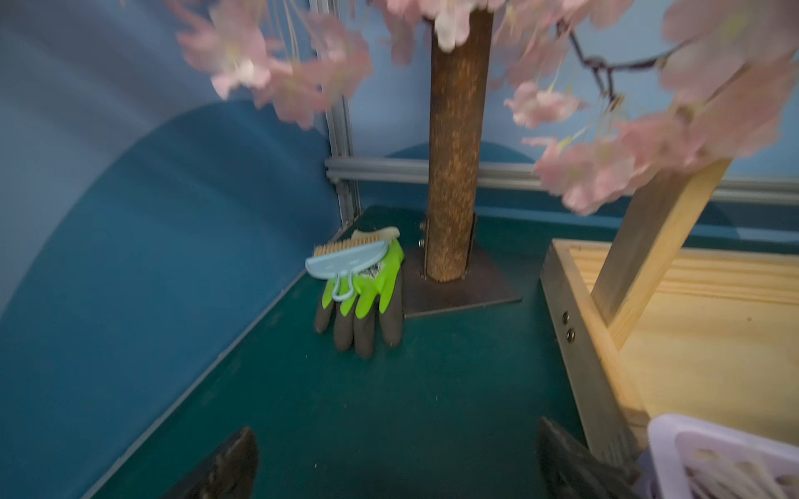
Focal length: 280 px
* **the lilac basket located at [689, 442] horizontal side vs hand:** right
* **the lilac basket vert. offset from the tool axis, wrist cam (centimetres; count down as positive):** +3.4
* **TCP to the lilac basket along tool axis (centimetres):** 1.7
